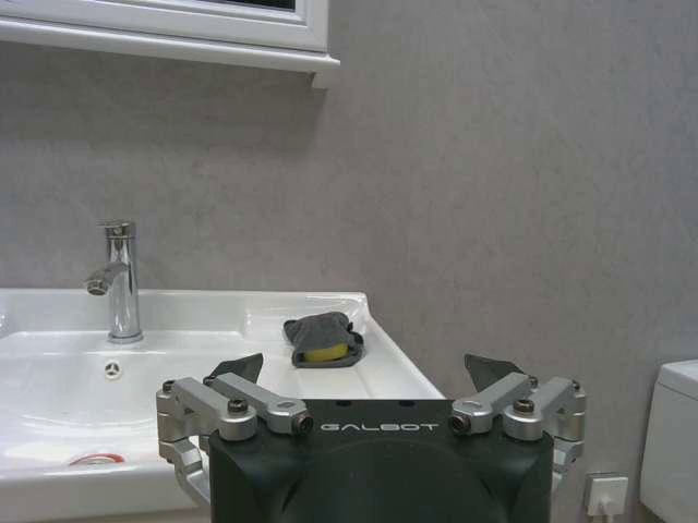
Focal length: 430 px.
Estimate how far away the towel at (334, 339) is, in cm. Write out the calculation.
Actual size ≈ 10.5 cm
Endpoints: (293, 347), (361, 335)
Apparent size = √((361 - 293)² + (347 - 335)²) = 69 px
Distance = focal length × actual size / apparent size = 430 × 10.5 / 69 = 65.4 cm
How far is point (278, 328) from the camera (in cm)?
73.1
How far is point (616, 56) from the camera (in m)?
0.82
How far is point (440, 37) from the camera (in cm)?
76.5
